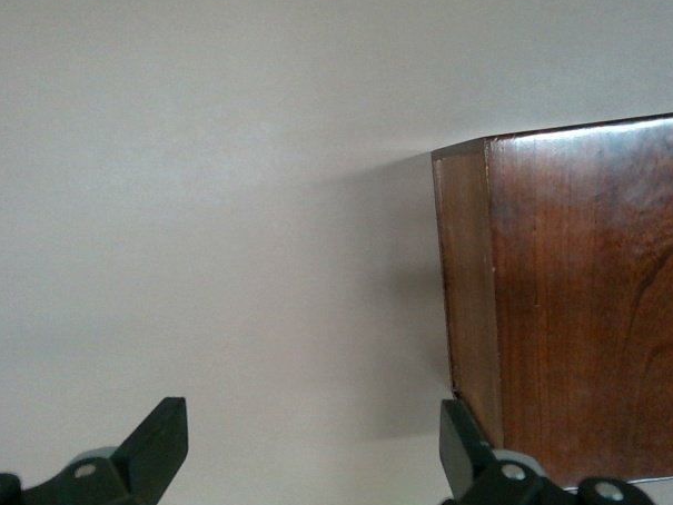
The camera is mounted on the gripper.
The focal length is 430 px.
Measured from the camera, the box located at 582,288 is 38.0 centimeters away.
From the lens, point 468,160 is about 41.1 centimeters away.
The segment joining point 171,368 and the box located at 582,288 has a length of 53.9 centimeters.
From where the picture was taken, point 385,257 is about 59.5 centimeters away.
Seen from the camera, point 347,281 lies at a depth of 60.1 centimeters.
